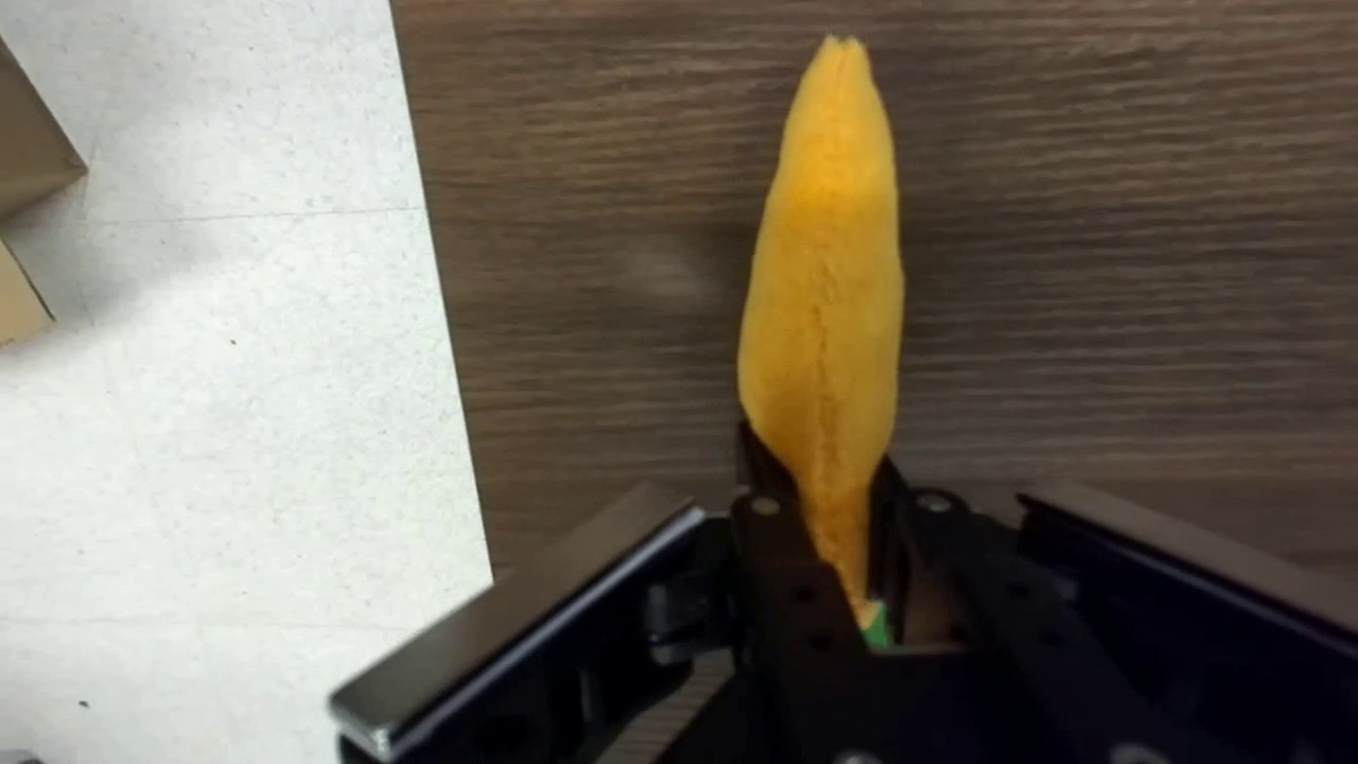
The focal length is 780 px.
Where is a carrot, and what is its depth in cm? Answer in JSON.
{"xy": [825, 285], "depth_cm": 13.8}
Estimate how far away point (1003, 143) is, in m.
0.15
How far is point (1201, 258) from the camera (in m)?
0.16
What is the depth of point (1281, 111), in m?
0.14
